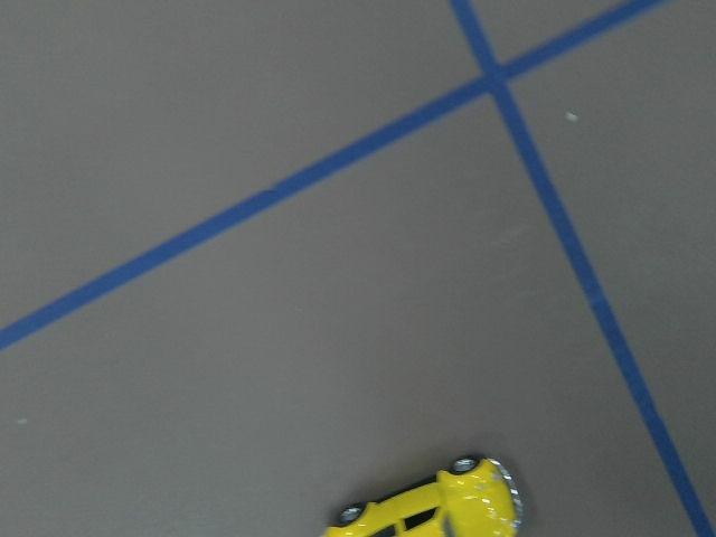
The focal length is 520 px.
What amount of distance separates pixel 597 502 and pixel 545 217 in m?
0.17

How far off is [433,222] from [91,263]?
187 millimetres

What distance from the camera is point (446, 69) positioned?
0.28 metres

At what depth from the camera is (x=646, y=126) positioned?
28.5 centimetres

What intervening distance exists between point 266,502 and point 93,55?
261 mm

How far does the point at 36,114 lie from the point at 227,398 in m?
0.18

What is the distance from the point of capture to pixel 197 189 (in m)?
0.28

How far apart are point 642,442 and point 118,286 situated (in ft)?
1.03

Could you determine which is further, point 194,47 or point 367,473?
point 367,473

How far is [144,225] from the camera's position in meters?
0.28

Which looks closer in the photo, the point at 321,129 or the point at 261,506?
the point at 321,129

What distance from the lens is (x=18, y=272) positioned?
0.28 metres

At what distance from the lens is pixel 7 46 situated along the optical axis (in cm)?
26.5

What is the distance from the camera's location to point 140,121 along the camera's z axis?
272 mm

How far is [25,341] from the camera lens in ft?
0.93

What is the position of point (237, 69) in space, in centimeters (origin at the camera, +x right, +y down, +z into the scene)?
(-6.3, -10.5, 27.1)

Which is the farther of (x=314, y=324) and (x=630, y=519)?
(x=630, y=519)

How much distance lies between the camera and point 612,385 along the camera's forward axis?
301 mm

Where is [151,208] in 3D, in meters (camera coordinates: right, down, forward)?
(-0.110, -0.033, 0.278)

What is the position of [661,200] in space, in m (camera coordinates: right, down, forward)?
(0.170, -0.039, 0.290)

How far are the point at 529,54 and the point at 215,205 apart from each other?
0.612 ft
